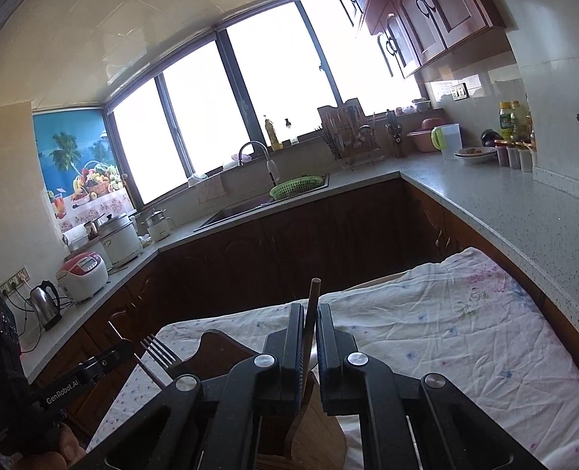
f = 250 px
Q: Camera-to-point x=429, y=61 range, in metres?
A: About 0.78 metres.
Q: Camera-to-point x=273, y=260 range, in metres?
A: About 1.33 metres.
Q: Camera-to-point x=205, y=119 range, in metres?
A: About 1.84 metres.
Q: Camera-to-point x=482, y=314 range, in metres?
A: About 0.28 metres.
